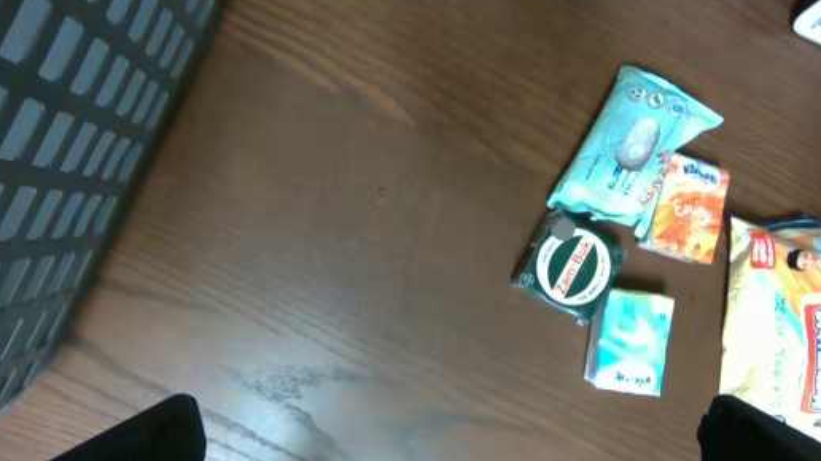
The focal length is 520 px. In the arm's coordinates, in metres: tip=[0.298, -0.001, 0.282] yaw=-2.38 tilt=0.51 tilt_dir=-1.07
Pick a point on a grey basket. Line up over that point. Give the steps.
Grey basket: at (73, 34)
Going straight down, the gripper lands at: (390, 303)
Gap right in the picture ≈ -0.139 m
Gap up in the picture ≈ 0.124 m
Picture right, in the arm's axes = (cos(yaw), sin(yaw)) = (cos(-2.38), sin(-2.38)) = (-0.724, -0.690)
Picture up, in the arm's axes = (-sin(yaw), cos(yaw)) = (0.690, -0.724)
Move = gap right × picture right + gap up × picture up = -0.139 × (-0.724, -0.690) + 0.124 × (0.690, -0.724) = (0.186, 0.006) m
Goal = tip + move = (0.298, -0.001) + (0.186, 0.006) = (0.484, 0.005) m
Distance to move = √(0.186² + 0.006²) = 0.186 m
Lined up already (within 0.02 m)? 0.186 ≥ 0.02, so no
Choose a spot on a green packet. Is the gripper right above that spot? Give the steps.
Green packet: at (573, 259)
Going straight down, the gripper lands at: (390, 303)
Gap right in the picture ≈ 0.131 m
Gap up in the picture ≈ 0.034 m
Picture right, in the arm's axes = (cos(yaw), sin(yaw)) = (cos(-2.38), sin(-2.38)) = (-0.724, -0.690)
Picture up, in the arm's axes = (-sin(yaw), cos(yaw)) = (0.690, -0.724)
Move = gap right × picture right + gap up × picture up = 0.131 × (-0.724, -0.690) + 0.034 × (0.690, -0.724) = (-0.071, -0.115) m
Goal = tip + move = (0.298, -0.001) + (-0.071, -0.115) = (0.227, -0.116) m
Distance to move = √((-0.071)² + (-0.115)²) = 0.135 m
Lined up (within 0.02 m)? 0.135 ≥ 0.02, so no
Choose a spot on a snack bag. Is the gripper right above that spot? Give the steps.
Snack bag: at (802, 293)
Going straight down, the gripper lands at: (390, 303)
Gap right in the picture ≈ 0.324 m
Gap up in the picture ≈ 0.009 m
Picture right, in the arm's axes = (cos(yaw), sin(yaw)) = (cos(-2.38), sin(-2.38)) = (-0.724, -0.690)
Picture up, in the arm's axes = (-sin(yaw), cos(yaw)) = (0.690, -0.724)
Move = gap right × picture right + gap up × picture up = 0.324 × (-0.724, -0.690) + 0.009 × (0.690, -0.724) = (-0.228, -0.230) m
Goal = tip + move = (0.298, -0.001) + (-0.228, -0.230) = (0.070, -0.231) m
Distance to move = √((-0.228)² + (-0.230)²) = 0.324 m
Lined up (within 0.02 m)? 0.324 ≥ 0.02, so no
